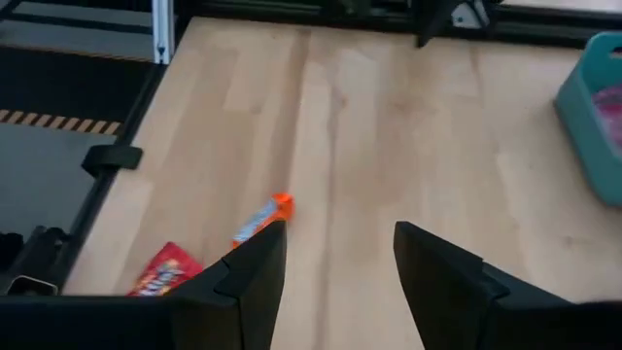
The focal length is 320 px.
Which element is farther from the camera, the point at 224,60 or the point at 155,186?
the point at 224,60

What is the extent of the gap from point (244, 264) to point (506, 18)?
1.893 ft

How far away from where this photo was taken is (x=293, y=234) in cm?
30.4

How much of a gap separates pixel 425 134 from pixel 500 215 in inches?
4.71

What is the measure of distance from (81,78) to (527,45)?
5.271ft

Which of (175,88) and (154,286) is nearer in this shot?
(154,286)

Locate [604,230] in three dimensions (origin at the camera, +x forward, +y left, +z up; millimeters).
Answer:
(319, -298, -55)

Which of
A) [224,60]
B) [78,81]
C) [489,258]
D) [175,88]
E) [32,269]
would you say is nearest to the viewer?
[32,269]

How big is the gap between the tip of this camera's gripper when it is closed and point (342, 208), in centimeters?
21.3

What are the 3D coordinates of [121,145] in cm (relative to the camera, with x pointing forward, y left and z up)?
(34.4, 21.1, 3.5)

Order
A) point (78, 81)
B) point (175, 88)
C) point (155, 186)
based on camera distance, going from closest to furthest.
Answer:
point (155, 186), point (175, 88), point (78, 81)

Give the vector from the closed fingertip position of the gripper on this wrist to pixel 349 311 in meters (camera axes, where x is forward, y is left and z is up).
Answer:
(0.162, -0.021, -0.098)

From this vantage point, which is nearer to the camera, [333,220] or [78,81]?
[333,220]

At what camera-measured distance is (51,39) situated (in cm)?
147.0

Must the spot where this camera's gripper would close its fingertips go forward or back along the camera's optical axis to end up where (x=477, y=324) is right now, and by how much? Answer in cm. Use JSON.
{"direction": "back", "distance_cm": 4.8}

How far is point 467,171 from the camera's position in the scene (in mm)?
349

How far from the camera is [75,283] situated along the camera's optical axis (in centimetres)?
27.3

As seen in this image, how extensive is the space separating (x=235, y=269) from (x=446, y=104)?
0.398 metres

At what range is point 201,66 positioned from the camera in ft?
1.382

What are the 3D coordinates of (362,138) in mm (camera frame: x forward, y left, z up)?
(368, -57, 45)

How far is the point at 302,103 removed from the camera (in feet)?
1.288

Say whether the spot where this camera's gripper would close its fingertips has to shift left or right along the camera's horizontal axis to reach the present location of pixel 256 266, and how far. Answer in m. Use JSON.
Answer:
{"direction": "left", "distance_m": 0.023}

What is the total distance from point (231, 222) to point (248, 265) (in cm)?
24.7

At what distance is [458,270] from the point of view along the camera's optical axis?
0.228 feet

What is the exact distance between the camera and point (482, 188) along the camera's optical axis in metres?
0.339

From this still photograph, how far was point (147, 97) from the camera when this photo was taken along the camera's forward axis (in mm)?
389

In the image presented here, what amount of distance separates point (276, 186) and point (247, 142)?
0.067m
